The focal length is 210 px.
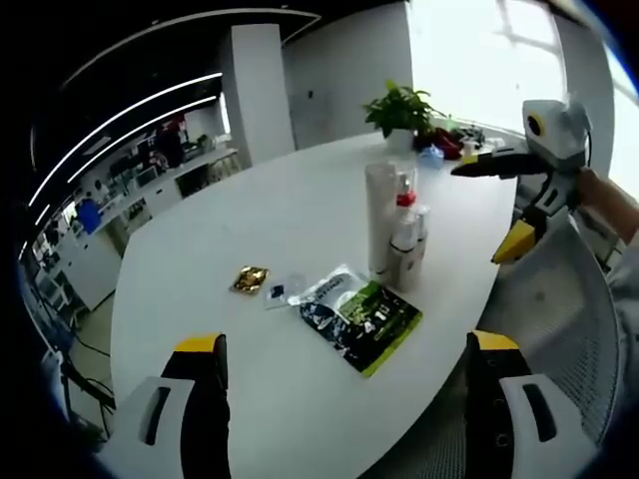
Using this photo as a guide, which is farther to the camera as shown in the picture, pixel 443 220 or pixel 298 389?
pixel 443 220

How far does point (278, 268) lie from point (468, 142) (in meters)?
1.14

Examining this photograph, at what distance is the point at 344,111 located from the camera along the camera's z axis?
250.1 cm

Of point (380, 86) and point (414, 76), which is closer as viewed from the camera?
point (414, 76)

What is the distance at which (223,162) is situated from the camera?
2.68 m

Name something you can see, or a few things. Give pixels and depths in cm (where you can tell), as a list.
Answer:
- white tabletop (300, 210): 53.9 cm
- clear packet (285, 289)
- gold packet (250, 278): 35.5 cm

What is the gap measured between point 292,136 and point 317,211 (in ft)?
8.94

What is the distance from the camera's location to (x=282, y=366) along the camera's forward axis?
0.23 m

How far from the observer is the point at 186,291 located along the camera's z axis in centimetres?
33.7

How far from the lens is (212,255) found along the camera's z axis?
16.69 inches

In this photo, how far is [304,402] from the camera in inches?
7.38

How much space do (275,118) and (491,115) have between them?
8.557ft

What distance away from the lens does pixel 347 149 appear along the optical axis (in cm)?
108.8

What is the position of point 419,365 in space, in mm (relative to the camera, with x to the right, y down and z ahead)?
(93, 141, 209)

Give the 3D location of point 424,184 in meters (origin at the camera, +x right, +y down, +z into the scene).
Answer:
(0.266, -0.196, 0.612)

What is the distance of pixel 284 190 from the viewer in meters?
0.67

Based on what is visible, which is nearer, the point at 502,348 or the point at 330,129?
the point at 502,348

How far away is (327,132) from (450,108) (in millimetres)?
1837
